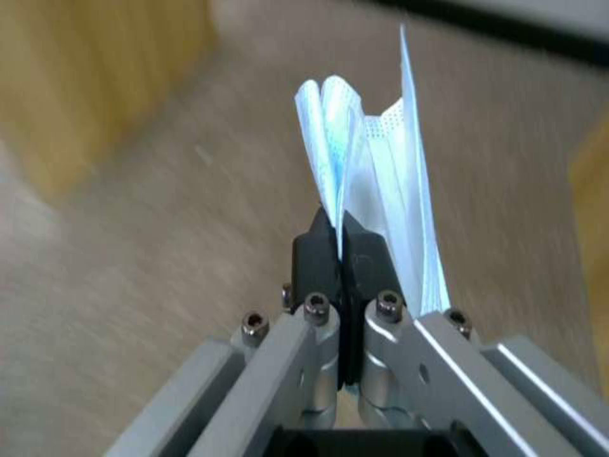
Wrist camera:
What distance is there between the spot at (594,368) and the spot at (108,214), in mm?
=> 615 mm
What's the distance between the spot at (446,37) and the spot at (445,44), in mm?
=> 23 mm
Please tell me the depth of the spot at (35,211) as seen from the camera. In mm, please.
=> 423 mm
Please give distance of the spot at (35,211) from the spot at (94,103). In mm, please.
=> 139 mm
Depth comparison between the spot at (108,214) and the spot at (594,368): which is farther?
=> the spot at (108,214)
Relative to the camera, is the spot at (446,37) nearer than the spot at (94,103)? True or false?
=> false
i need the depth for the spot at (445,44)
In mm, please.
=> 692 mm
